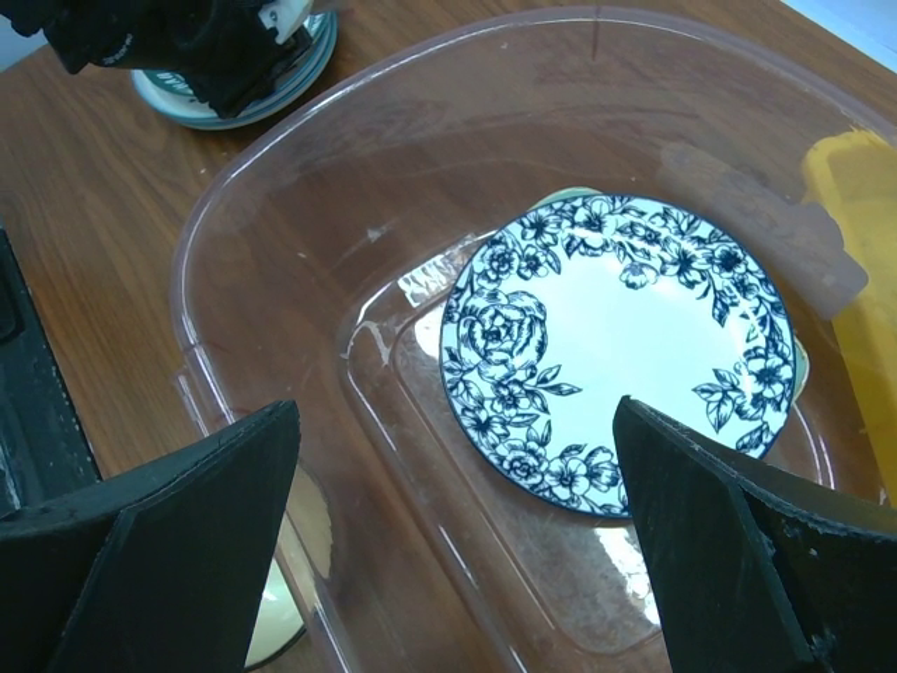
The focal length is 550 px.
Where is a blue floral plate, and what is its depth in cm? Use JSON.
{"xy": [624, 358], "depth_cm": 35.5}
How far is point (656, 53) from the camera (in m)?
0.299
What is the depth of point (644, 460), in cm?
12.5
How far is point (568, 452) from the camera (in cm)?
33.7
